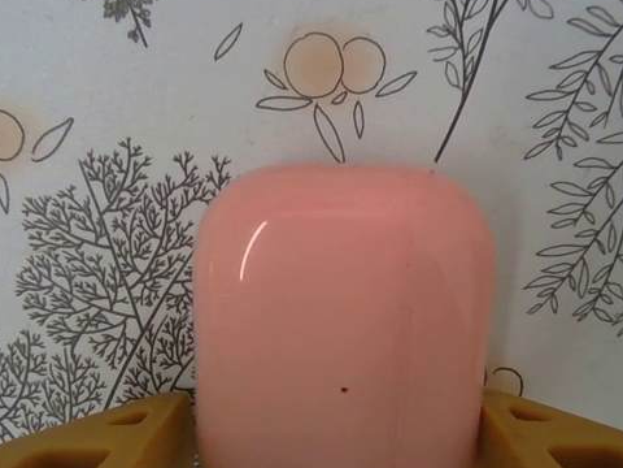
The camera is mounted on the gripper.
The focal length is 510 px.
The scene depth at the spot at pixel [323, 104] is 84 mm.
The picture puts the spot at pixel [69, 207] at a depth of 87 mm.
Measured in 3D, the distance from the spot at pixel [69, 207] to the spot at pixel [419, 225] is 58 mm.
